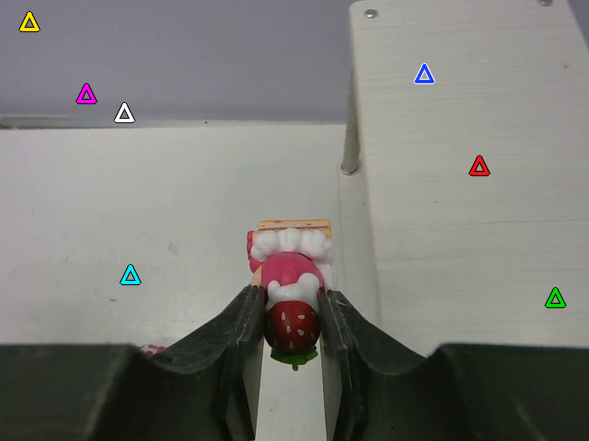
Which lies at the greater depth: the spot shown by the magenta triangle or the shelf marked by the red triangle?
The spot shown by the magenta triangle

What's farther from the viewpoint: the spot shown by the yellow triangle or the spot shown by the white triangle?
The spot shown by the white triangle

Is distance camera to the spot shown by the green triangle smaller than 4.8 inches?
No

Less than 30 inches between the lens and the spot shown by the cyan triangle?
Yes

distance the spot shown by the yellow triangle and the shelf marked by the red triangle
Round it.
27 inches

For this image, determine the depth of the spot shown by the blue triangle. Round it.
12 inches

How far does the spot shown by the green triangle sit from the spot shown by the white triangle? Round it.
31 inches

